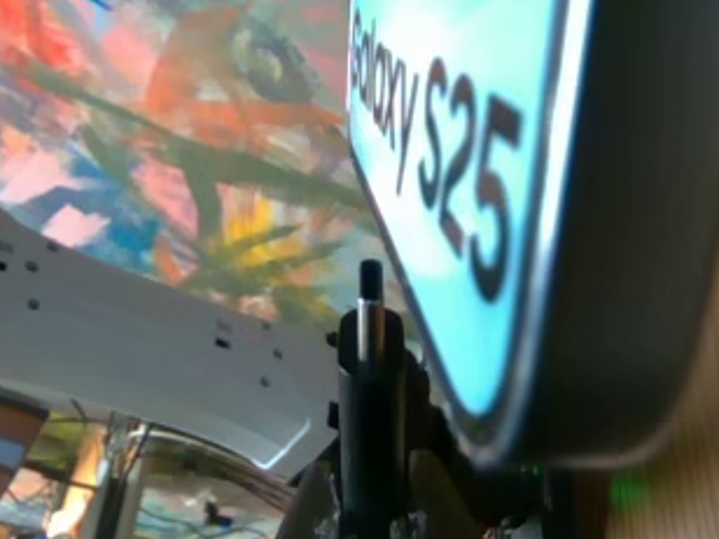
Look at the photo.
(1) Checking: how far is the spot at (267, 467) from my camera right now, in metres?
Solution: Maybe 0.369 m.
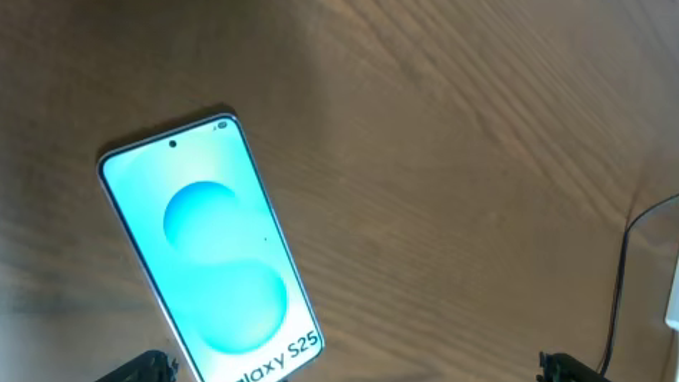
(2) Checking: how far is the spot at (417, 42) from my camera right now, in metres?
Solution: Maybe 0.315 m.
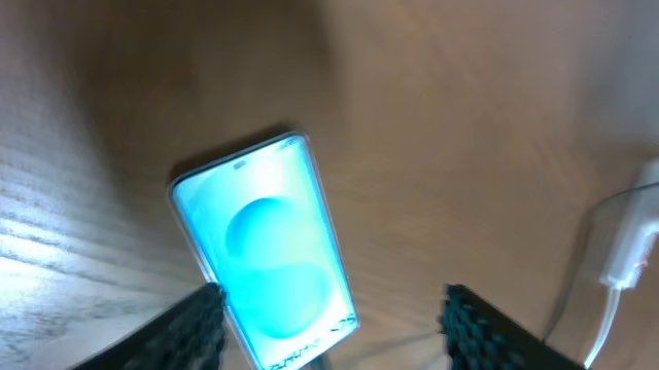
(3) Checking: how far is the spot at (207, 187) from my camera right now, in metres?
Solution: Maybe 0.156 m.
